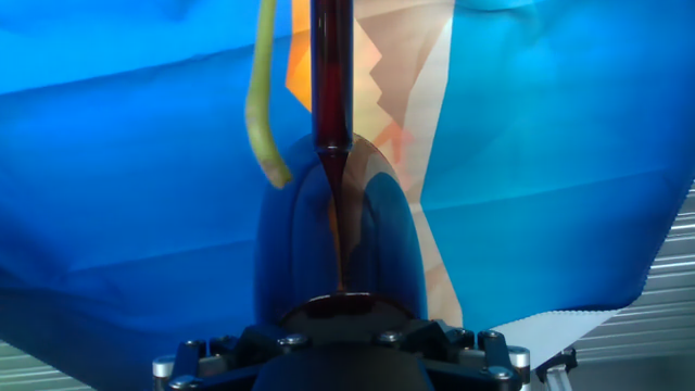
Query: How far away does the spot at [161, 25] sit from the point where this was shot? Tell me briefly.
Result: Roughly 14.0 in from the viewpoint.
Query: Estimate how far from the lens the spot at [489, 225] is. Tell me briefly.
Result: The spot at [489, 225] sits about 21.4 in away.
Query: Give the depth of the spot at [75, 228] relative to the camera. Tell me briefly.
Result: The spot at [75, 228] sits about 19.9 in away.
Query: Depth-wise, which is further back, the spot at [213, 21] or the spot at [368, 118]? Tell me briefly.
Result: The spot at [368, 118], it's more distant.
